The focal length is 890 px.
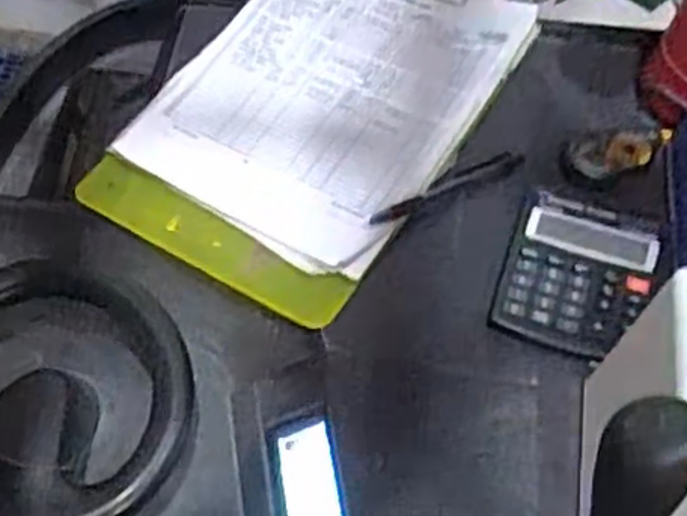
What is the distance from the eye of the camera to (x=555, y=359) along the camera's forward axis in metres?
0.625

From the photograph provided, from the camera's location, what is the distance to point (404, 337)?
2.051ft

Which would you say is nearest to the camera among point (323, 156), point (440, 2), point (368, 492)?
point (368, 492)

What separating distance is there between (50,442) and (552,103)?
0.504 meters

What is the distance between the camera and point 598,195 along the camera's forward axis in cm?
70.8

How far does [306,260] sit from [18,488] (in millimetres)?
258

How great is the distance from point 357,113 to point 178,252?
188mm

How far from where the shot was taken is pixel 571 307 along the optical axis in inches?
25.25

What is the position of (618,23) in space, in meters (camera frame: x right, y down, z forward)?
(0.223, -0.192, 0.817)

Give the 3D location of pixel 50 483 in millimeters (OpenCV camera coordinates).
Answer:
(-192, 148, 558)

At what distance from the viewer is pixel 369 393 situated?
60.6 centimetres

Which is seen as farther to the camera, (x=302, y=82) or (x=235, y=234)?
(x=302, y=82)

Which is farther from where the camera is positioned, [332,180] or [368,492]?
[332,180]

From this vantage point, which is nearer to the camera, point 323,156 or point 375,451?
point 375,451

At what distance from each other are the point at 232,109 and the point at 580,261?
11.63 inches

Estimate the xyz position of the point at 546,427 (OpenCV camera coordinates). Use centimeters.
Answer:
(12.8, 11.0, 59.7)

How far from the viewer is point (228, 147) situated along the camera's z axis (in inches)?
28.37

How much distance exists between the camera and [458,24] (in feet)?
2.626

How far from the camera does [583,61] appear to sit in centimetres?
81.4

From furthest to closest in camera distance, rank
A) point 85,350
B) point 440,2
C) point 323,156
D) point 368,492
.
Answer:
point 440,2
point 323,156
point 85,350
point 368,492

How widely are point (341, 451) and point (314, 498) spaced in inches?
1.39

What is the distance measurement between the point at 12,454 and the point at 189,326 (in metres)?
0.163

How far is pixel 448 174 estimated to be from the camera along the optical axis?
2.294 feet
